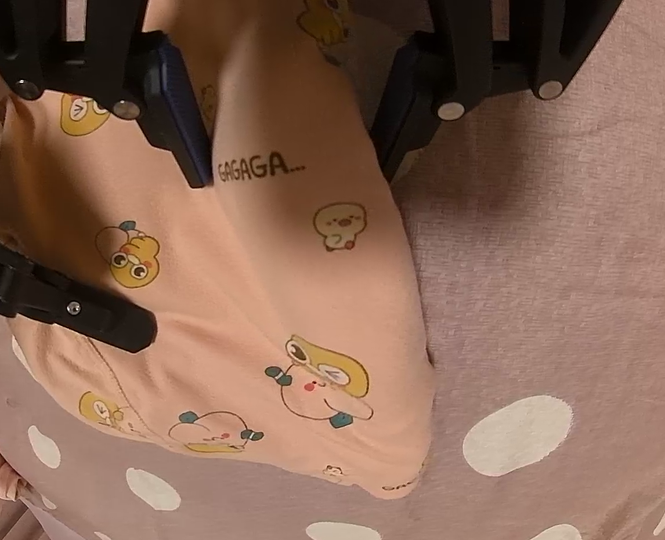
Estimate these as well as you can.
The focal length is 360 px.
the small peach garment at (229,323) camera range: 0.123 metres
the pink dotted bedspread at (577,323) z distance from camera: 0.128 metres
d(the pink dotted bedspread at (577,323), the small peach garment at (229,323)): 0.145 metres
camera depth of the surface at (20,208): 0.100 metres
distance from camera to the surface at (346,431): 0.129 metres
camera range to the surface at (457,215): 0.120 metres
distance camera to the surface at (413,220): 0.124 metres
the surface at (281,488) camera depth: 0.228 metres
